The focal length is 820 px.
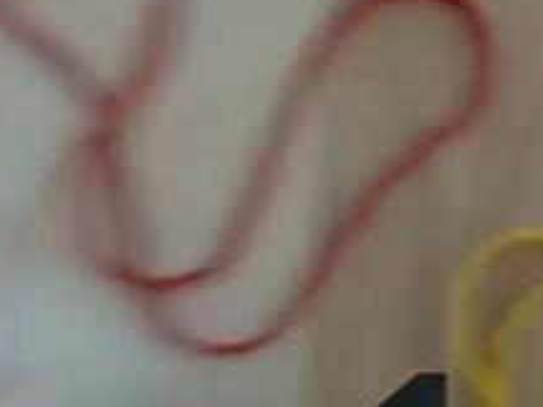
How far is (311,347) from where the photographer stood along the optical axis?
137 millimetres

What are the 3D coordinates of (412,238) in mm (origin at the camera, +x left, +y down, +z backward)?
(-24, 6, -139)

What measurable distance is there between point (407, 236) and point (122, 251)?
1.84 inches

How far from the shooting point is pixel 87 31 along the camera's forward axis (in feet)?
0.492

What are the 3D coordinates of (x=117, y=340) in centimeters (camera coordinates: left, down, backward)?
(2.4, 2.2, -13.9)

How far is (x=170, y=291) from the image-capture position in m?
0.140

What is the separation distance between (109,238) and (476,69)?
0.226 ft

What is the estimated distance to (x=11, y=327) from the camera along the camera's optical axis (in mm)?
141

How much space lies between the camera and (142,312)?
140mm

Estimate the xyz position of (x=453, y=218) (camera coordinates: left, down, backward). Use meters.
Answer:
(-0.031, 0.002, -0.140)

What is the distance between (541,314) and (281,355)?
0.045 m

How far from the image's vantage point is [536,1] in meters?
0.147

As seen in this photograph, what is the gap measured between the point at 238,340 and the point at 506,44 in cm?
7.0

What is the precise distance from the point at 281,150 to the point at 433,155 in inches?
1.02

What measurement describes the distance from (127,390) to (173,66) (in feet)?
0.178

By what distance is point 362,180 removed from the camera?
142 millimetres

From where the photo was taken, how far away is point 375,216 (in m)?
0.141

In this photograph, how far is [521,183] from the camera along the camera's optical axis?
0.140 meters
